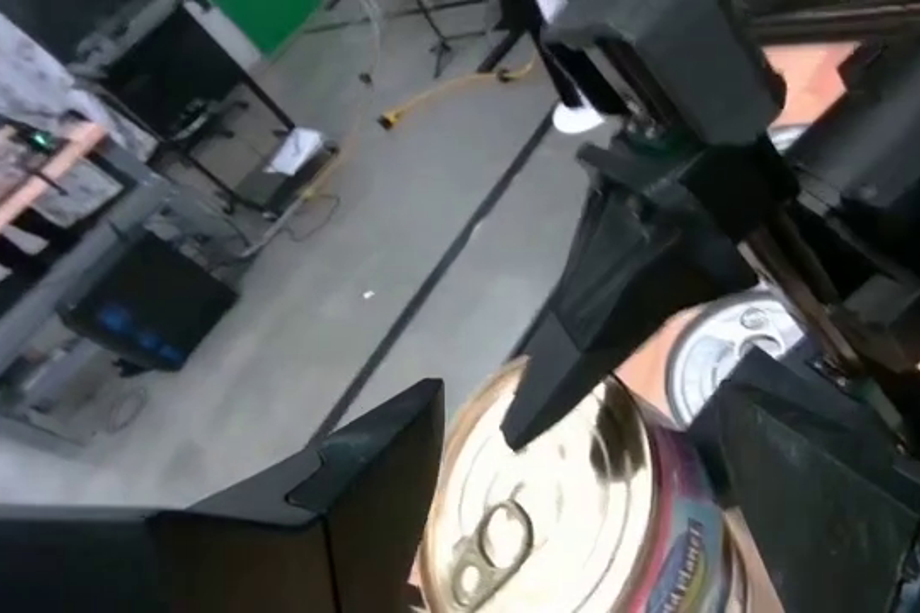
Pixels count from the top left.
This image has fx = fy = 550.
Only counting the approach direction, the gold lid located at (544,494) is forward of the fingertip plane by 3cm.
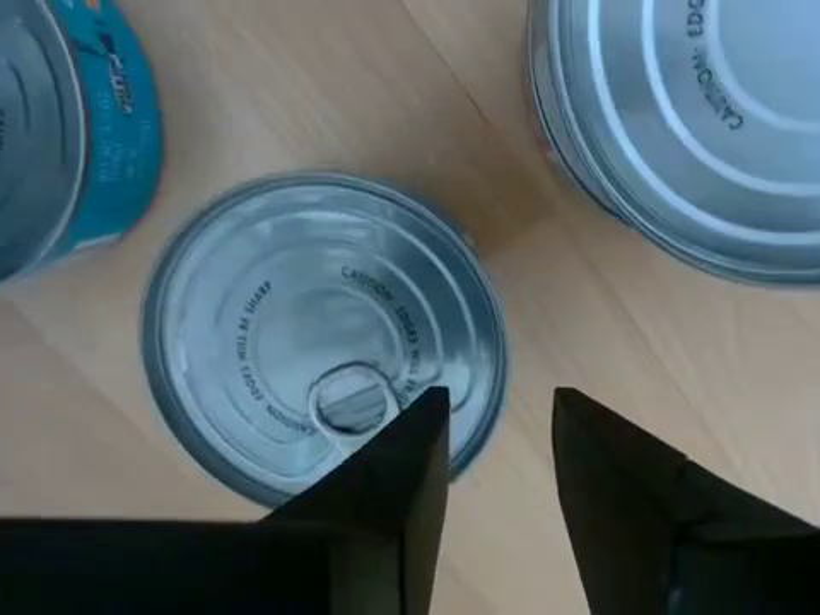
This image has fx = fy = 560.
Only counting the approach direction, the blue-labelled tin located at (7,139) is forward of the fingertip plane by 3cm.
